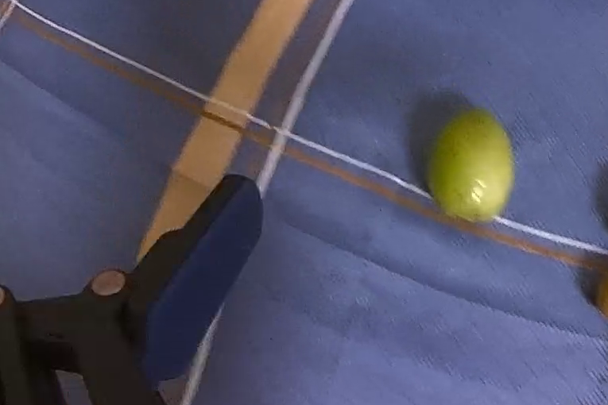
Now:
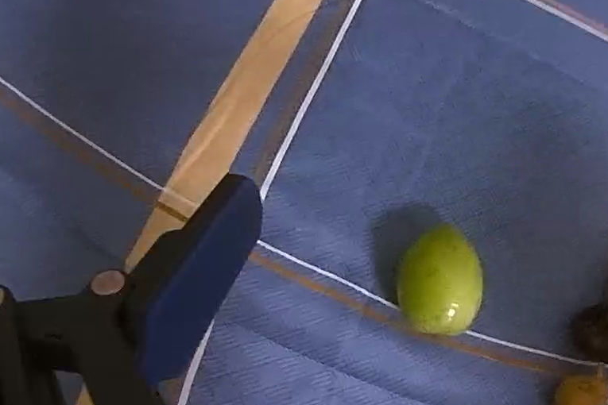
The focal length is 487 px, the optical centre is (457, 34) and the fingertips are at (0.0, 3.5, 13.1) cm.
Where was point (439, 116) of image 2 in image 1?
[473, 11]
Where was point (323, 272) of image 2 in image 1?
[358, 163]
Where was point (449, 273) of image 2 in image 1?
[473, 152]
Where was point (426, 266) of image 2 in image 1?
[450, 146]
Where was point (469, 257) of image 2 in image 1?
[497, 138]
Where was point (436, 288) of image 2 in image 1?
[460, 168]
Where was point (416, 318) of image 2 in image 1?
[444, 203]
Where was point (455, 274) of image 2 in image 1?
[479, 153]
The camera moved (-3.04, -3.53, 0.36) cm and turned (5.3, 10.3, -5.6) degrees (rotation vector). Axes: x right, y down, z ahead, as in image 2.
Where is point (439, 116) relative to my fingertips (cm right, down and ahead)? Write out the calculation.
Same point in image 1: (473, 11)
Lens distortion: small
Corrected for the turn = (473, 11) rotated by (-5.3, -10.3, 5.6) degrees = (385, 53)
Shift in y = 53 - 116 = -63 px
Pixels from centre = 53 - 34 = 19 px
Depth = (focal length * move down - pixels from centre * move ahead) / shift = (487 * (-3.53) - 19 * 0.36) / (-63) = (-1719.11 - 6.84) / (-63) = -1725.95 / (-63) = 27.4 cm
Right of the camera = (x - centre x) * depth / focal length = (439 - 457) * 27.4 / 487 = -1.0 cm
Down from the camera = (y - centre y) * depth / focal length = (116 - 34) * 27.4 / 487 = 4.6 cm
From the fingertips = (right, down, depth) - fingertips = (-1.0, 4.6, 27.4) - (0.0, 3.5, 13.1) = (-1.0, 1.1, 14.3) cm
Is that point where the fingertips would close? no
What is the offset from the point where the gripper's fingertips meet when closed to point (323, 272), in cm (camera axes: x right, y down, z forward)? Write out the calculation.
Same point in image 1: (358, 163)
Lens distortion: too large to triangulate
Depth by eye ≈ 19.8 cm
Right of the camera ≈ -6.1 cm
Down from the camera ≈ 10.9 cm
From the fingertips = (right, down, depth) - fingertips = (-6.1, 10.9, 19.8) - (0.0, 3.5, 13.1) = (-6.1, 7.4, 6.7) cm
Is that point where the fingertips would close? no
